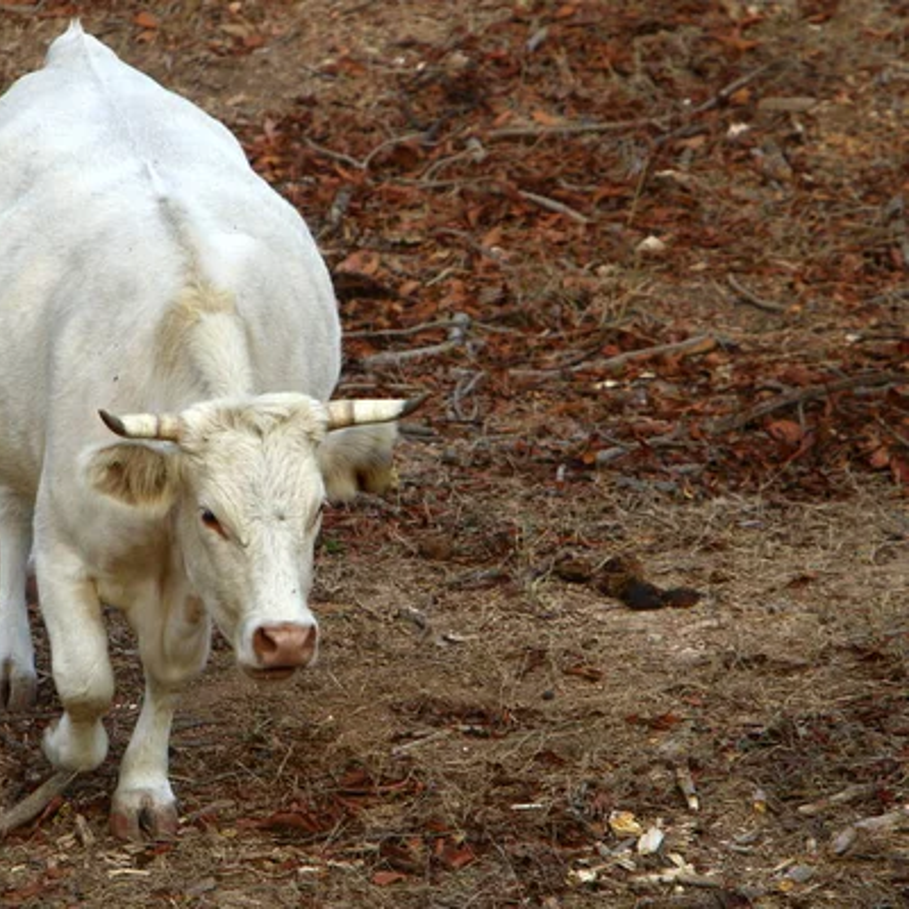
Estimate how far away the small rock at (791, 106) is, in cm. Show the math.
Edges: (757, 105), (818, 105)
Physical span ≈ 35.3 cm
Span in pixels = 818 − 757 = 61 px
Focal length ≈ 4210 px
Distance from the camera = focal length × physical span ÷ span in pixels = 4210 × 35.3 ÷ 61 = 2436.3 cm
